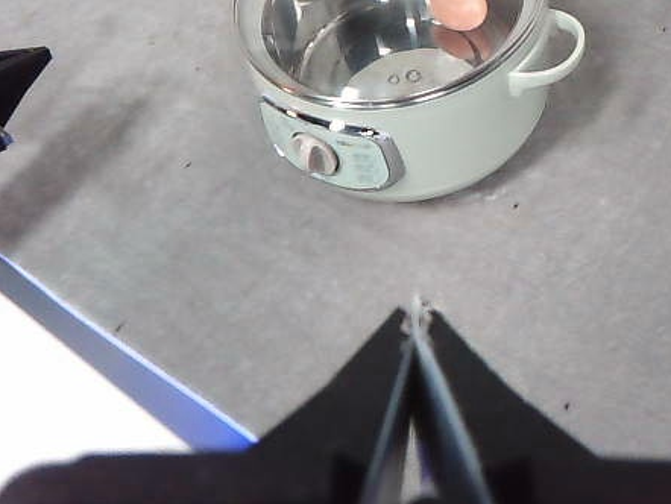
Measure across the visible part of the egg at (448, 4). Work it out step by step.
Actual size ≈ 5.1 cm
Edges: (428, 4), (486, 4)
Size in pixels = 486 - 428 = 58 px
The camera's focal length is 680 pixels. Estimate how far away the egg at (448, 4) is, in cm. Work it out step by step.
Distance from the camera = focal length × actual size / size in pixels = 680 × 5.1 / 58 = 59.8 cm
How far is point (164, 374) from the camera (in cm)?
50.9
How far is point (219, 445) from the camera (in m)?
0.475
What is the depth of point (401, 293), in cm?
52.4
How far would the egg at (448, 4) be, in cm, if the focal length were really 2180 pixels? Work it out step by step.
Distance from the camera = focal length × actual size / size in pixels = 2180 × 5.1 / 58 = 191.7 cm
